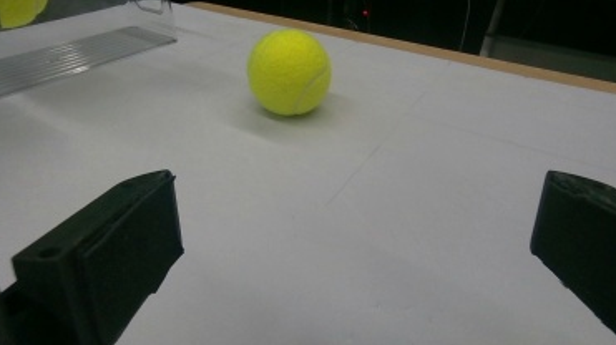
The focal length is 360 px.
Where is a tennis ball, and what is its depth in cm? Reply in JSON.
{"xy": [289, 60], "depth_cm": 25.6}
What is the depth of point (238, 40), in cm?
44.7
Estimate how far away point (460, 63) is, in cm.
40.6
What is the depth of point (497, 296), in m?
0.169
